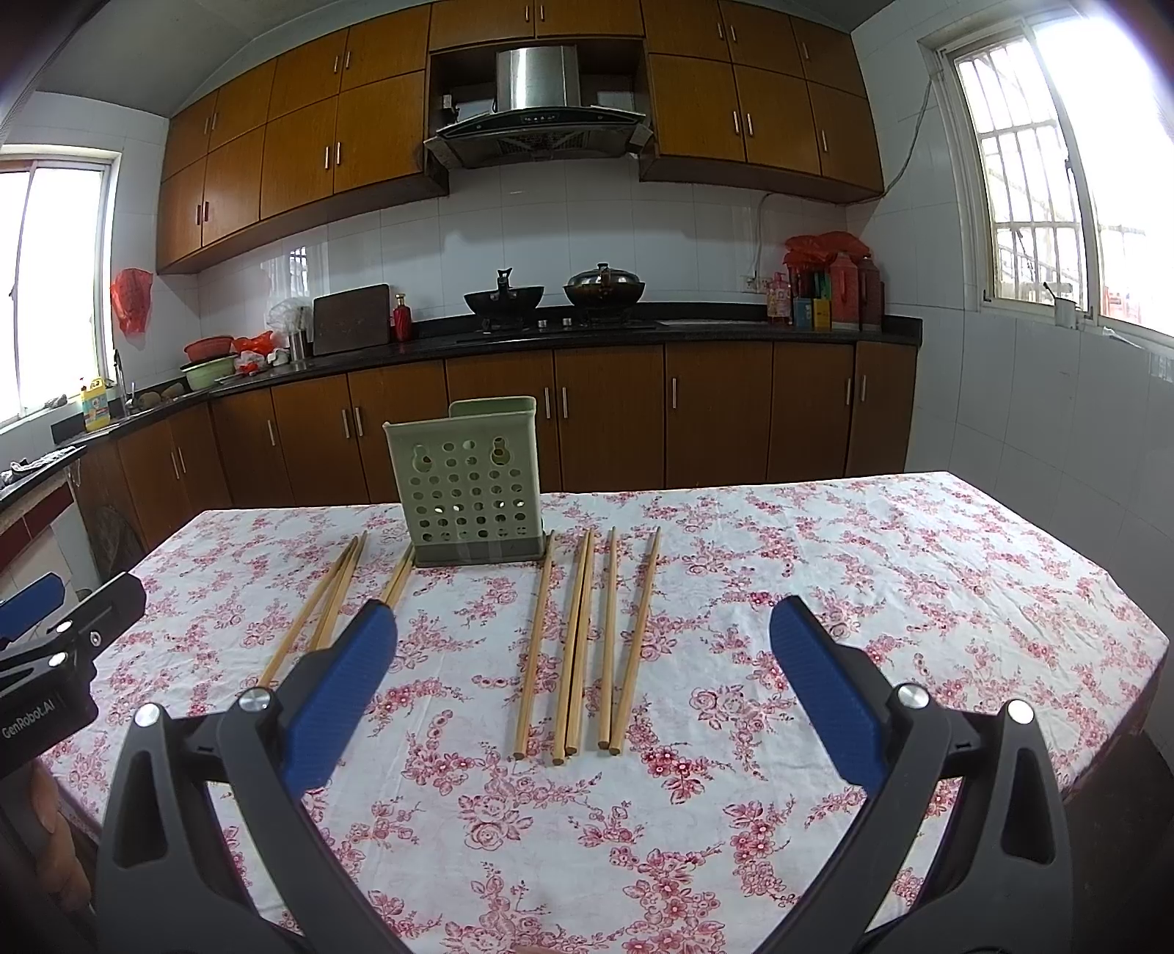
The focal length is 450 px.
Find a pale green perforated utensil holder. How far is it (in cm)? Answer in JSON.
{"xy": [467, 468], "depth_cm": 37.9}
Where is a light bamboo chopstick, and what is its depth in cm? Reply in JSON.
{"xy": [646, 597], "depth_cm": 35.0}
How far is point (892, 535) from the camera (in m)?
0.413
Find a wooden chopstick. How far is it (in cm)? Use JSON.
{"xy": [544, 581], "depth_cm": 37.5}
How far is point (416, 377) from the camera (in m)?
1.466
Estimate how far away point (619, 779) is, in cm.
20.0
